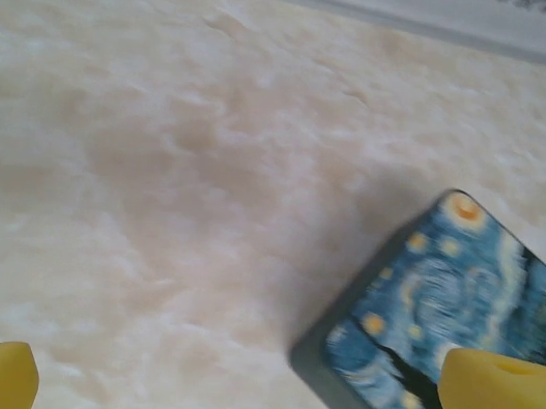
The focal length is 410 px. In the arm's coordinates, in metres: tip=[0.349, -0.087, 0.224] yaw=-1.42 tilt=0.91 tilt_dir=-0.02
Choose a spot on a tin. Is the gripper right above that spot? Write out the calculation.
Tin: pixel (429, 328)
Going straight down, the gripper lands at: (170, 391)
Error right in the picture ≈ 0.152 m
Error up in the picture ≈ 0.037 m
Picture right, in the arm's axes = (cos(yaw), sin(yaw)) = (cos(-1.42), sin(-1.42)) = (0.150, -0.989)
Picture up, in the arm's axes = (-sin(yaw), cos(yaw)) = (0.989, 0.150)
Move = error right * picture right + error up * picture up = 0.152 * (0.150, -0.989) + 0.037 * (0.989, 0.150) = (0.059, -0.145) m
Target = tip + move = (0.349, -0.087) + (0.059, -0.145) = (0.408, -0.232) m
Length of the move = sqrt(0.059^2 + (-0.145)^2) = 0.157 m
Lined up (within 0.02 m)? 0.157 >= 0.02, so no
